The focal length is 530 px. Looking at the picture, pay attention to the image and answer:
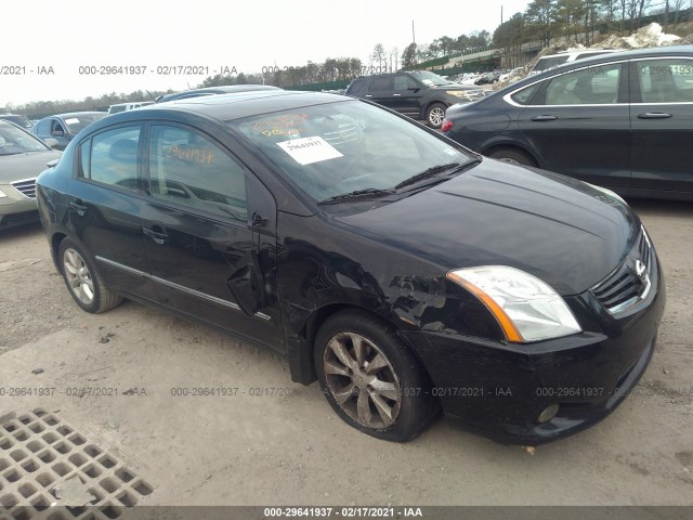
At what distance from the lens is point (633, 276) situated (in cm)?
245

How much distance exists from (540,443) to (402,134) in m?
2.19

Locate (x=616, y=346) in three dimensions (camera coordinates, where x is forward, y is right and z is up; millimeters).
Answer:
(2209, 1122, -358)

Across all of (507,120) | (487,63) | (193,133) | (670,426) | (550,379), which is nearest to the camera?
(550,379)

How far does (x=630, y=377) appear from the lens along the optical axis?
2432 millimetres

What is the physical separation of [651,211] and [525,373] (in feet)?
14.2

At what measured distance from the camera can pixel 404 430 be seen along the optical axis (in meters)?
2.52

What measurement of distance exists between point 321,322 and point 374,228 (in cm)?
57

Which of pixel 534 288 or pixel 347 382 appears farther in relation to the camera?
pixel 347 382

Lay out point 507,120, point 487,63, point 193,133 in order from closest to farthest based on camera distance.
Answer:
point 193,133
point 507,120
point 487,63

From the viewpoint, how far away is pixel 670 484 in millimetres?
2215

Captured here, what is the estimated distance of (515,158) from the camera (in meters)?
5.88

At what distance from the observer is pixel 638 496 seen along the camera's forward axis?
7.13ft

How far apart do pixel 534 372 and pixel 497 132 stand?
4.31m

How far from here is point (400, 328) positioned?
2307 mm

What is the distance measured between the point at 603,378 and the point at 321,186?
1.60m

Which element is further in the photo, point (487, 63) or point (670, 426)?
point (487, 63)

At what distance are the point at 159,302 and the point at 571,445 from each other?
2666mm

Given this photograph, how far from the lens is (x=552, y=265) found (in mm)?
2260

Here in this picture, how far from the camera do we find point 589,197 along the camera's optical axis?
302 cm

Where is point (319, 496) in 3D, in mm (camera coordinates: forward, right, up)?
(2354, -117, -1047)

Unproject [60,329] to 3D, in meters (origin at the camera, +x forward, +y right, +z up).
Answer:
(4.21, -2.27, -0.55)

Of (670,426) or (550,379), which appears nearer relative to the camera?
(550,379)
